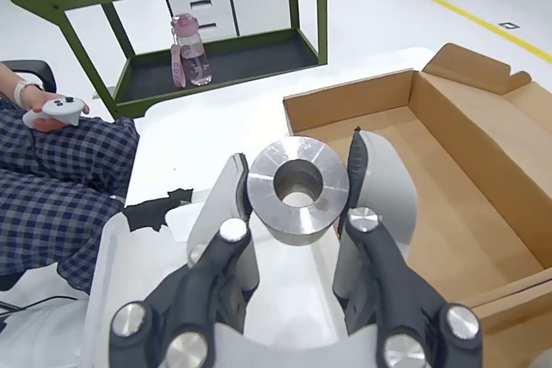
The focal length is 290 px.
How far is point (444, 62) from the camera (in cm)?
44.1
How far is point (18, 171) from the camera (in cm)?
55.7
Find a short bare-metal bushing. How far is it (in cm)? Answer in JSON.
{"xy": [303, 163], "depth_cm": 11.7}
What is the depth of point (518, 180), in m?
0.297
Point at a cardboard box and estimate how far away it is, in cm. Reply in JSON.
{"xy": [522, 188], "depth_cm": 29.3}
